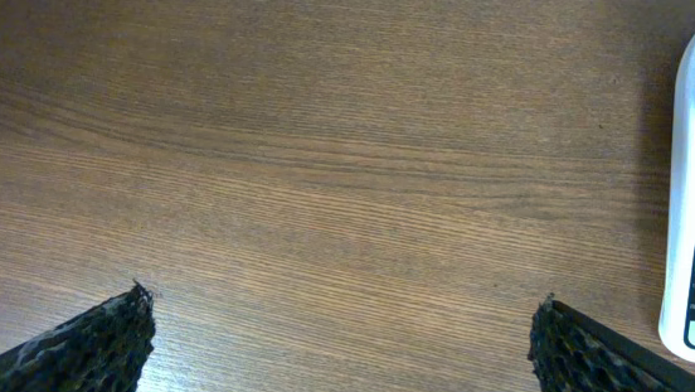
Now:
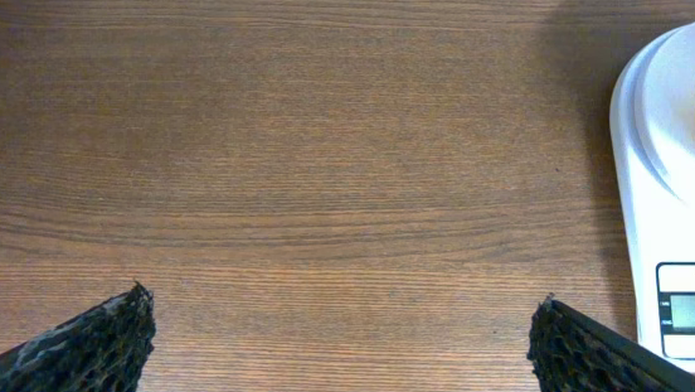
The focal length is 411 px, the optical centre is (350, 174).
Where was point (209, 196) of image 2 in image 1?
[232, 110]
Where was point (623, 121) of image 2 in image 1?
[691, 76]
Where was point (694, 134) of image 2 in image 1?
out of view
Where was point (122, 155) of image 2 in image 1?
[160, 64]
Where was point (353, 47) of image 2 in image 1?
out of view
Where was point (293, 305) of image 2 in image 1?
[295, 225]
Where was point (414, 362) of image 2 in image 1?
[405, 300]
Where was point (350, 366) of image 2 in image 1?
[340, 292]
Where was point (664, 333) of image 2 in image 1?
[690, 319]
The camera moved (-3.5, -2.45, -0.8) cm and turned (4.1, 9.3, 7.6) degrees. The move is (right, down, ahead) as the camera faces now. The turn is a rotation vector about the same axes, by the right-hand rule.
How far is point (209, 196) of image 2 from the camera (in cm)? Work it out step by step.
Same point in image 1: (232, 110)
Lens distortion: small
Corrected for the turn = (232, 110) rotated by (-4.1, -9.3, -7.6) degrees = (151, 158)
Parallax in x = 151 - 209 = -58 px
Pixels from centre = 151 - 350 = -199 px
Depth = (focal length * move right - pixels from centre * move ahead) / parallax = (411 * (-3.5) - (-199) * (-0.8)) / (-58) = (-1438.5 - 159.2) / (-58) = -1597.7 / (-58) = 27.5 cm
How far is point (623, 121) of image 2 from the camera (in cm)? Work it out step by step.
Same point in image 1: (691, 76)
Lens distortion: small
Corrected for the turn = (691, 76) rotated by (-4.1, -9.3, -7.6) degrees = (575, 81)
Parallax in x = 575 - 623 = -48 px
Pixels from centre = 575 - 350 = 225 px
Depth = (focal length * move right - pixels from centre * move ahead) / parallax = (411 * (-3.5) - 225 * (-0.8)) / (-48) = (-1438.5 - (-180)) / (-48) = -1258.5 / (-48) = 26.2 cm
